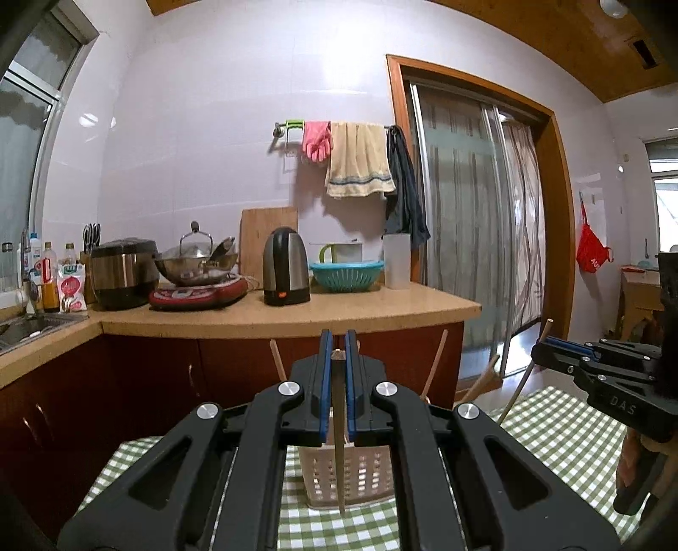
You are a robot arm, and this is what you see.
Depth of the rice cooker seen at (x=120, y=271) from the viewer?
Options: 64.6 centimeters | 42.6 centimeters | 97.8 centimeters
64.6 centimeters
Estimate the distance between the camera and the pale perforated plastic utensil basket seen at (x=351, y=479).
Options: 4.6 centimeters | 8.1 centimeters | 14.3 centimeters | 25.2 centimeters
25.2 centimeters
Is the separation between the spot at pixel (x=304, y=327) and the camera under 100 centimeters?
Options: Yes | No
Yes
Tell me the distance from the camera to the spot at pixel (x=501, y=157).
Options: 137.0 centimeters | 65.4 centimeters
137.0 centimeters
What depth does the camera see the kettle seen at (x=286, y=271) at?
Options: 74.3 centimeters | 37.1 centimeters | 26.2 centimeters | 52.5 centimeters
74.3 centimeters
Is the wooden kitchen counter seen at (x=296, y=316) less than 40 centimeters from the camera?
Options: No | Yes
No
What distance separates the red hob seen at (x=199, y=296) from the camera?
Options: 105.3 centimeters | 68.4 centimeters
68.4 centimeters
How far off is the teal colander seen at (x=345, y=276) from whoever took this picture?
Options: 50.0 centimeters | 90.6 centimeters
90.6 centimeters
